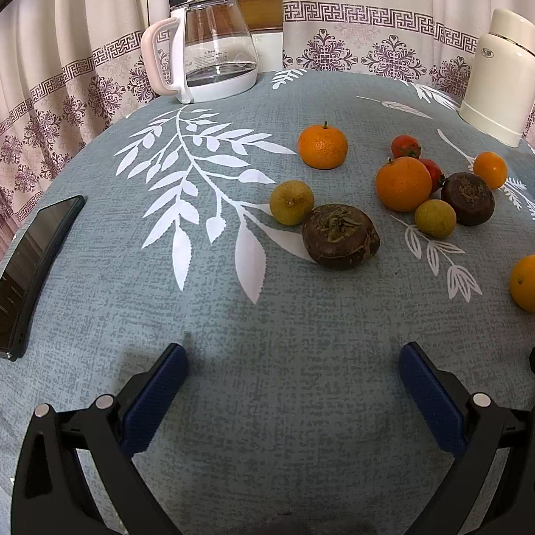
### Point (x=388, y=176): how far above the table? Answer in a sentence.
Measured up from the table, point (x=388, y=176) is at 0.023 metres.

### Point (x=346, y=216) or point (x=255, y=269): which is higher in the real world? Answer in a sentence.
The one that's higher is point (x=346, y=216).

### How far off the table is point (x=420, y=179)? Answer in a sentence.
Relative to the table, the height of point (x=420, y=179) is 0.026 metres.

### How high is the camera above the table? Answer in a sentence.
The camera is 0.112 metres above the table.

